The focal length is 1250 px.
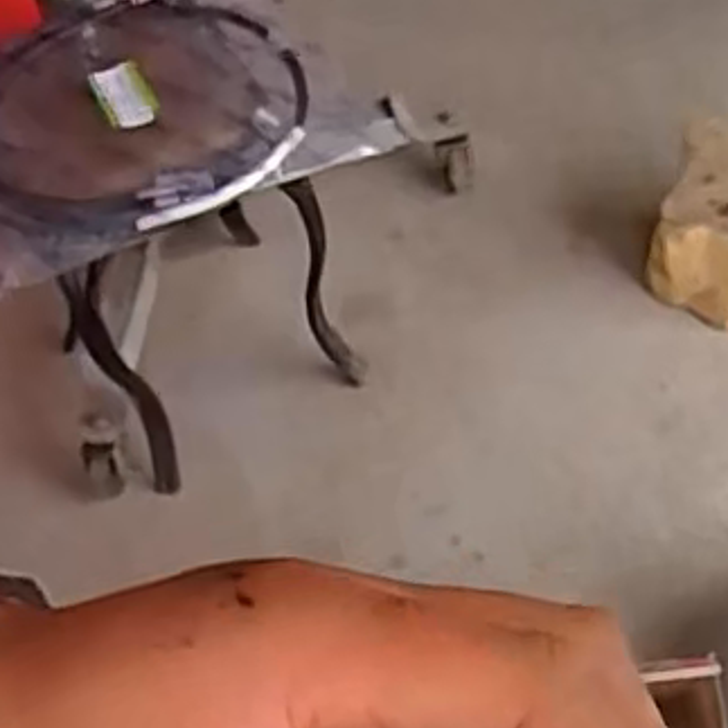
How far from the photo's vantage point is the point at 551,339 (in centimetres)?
174.6

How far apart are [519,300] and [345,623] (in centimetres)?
161.3

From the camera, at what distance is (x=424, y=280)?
184.3 cm

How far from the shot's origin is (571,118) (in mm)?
2103

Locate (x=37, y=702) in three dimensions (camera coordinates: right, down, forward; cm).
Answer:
(-5.3, 5.5, 20.5)

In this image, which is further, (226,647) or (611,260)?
(611,260)

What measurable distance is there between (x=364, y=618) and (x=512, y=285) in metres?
1.625

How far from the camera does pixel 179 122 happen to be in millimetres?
1307

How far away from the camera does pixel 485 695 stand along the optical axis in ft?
0.626

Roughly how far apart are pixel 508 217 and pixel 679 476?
47.4cm

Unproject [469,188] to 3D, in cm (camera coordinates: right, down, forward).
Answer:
(15.4, -24.5, 182.9)

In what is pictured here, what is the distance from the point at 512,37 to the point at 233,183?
3.242 feet

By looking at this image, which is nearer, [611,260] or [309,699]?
[309,699]

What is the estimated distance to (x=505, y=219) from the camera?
6.006 ft

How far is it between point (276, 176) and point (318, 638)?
112.4 centimetres

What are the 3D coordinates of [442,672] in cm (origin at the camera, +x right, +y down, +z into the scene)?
(1.2, 4.9, 19.3)

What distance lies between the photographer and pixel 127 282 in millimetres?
1738

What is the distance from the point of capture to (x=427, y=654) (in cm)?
19.3

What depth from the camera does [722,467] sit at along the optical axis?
1549mm

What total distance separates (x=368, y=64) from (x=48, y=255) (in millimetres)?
977
